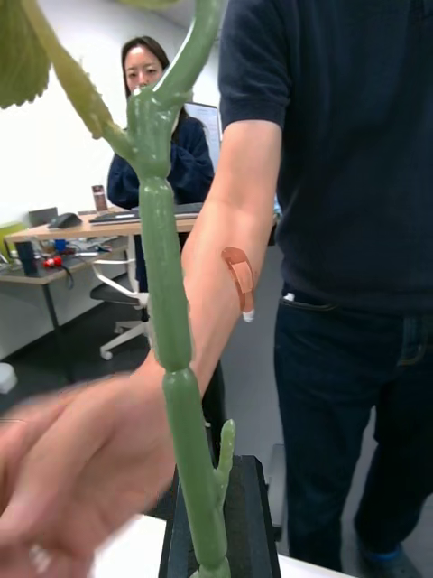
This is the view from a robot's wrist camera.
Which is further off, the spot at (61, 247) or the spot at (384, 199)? The spot at (61, 247).
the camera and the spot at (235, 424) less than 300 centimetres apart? Yes.
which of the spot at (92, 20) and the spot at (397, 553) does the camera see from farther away The spot at (92, 20).
